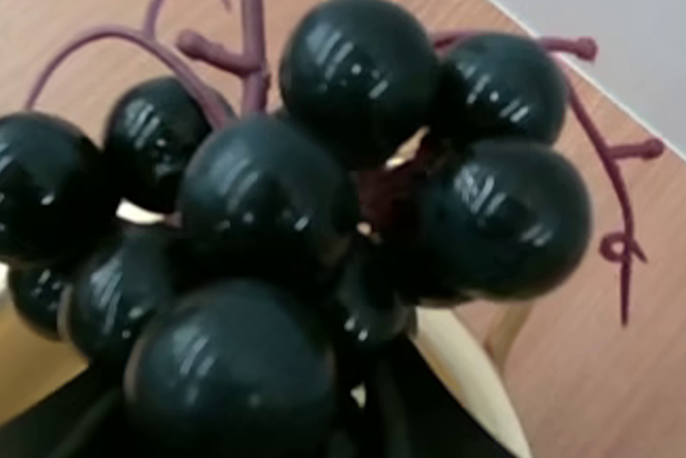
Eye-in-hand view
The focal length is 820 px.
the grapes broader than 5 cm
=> nope
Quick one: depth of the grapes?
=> 9.5 cm
